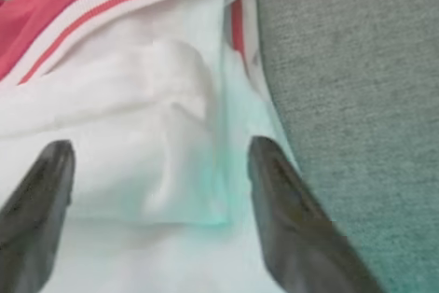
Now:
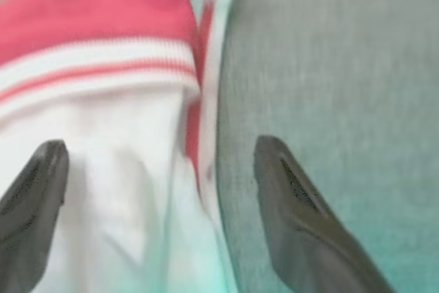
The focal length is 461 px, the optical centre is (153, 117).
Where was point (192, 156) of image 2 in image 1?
[239, 46]
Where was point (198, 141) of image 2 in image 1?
[243, 34]
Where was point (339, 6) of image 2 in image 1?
out of view
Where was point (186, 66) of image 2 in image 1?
out of view
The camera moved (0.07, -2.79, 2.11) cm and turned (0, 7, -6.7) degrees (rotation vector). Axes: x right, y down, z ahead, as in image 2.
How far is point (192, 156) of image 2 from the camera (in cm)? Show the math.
In image 1: (239, 46)
Lens distortion: small
Without the rotation = (239, 46) rotated by (0, -7, 6.7) degrees = (189, 54)
Parallax in y = 54 - 156 = -102 px
Pixels from centre = 54 - 117 = -63 px
Depth = (focal length * move down - pixels from centre * move ahead) / parallax = (461 * (-2.79) - (-63) * 2.11) / (-102) = (-1286.19 - (-132.93)) / (-102) = -1153.26 / (-102) = 11.3 cm
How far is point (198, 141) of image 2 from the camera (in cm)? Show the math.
In image 1: (243, 34)
Lens distortion: small
Without the rotation = (243, 34) rotated by (0, -7, 6.7) degrees = (195, 43)
Parallax in y = 43 - 141 = -98 px
Pixels from centre = 43 - 117 = -74 px
Depth = (focal length * move down - pixels from centre * move ahead) / parallax = (461 * (-2.79) - (-74) * 2.11) / (-98) = (-1286.19 - (-156.14)) / (-98) = -1130.05 / (-98) = 11.5 cm
